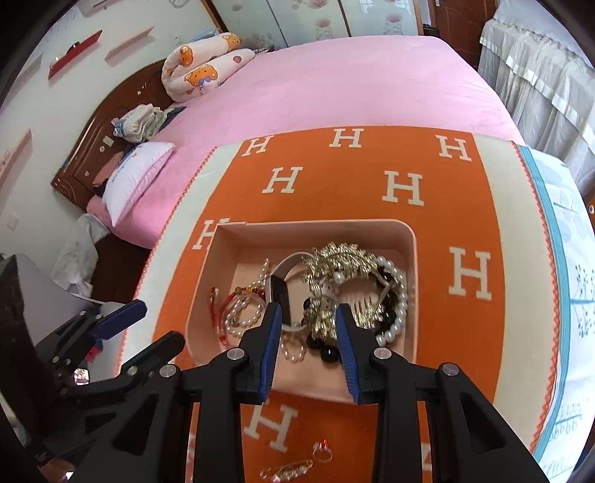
<question>which one is more distant the surface at x=475, y=284 or the surface at x=365, y=181</question>
<answer>the surface at x=365, y=181</answer>
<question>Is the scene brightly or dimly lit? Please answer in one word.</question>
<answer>Brightly</answer>
<question>Could you check which is nearer to the camera, the orange H-patterned blanket at pixel x=464, y=178 or the pink tray at pixel x=405, y=237?</question>
<answer>the pink tray</answer>
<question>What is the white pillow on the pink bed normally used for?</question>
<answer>Resting one's head</answer>
<question>How far away from the viewer does the surface at x=193, y=329 sit?</question>
<answer>approx. 0.190 m</answer>
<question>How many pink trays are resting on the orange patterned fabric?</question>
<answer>There is one pink tray on the orange patterned fabric.</answer>
<question>What's the range from the camera to the spot at pixel x=334, y=268?</question>
<answer>approx. 0.186 m</answer>
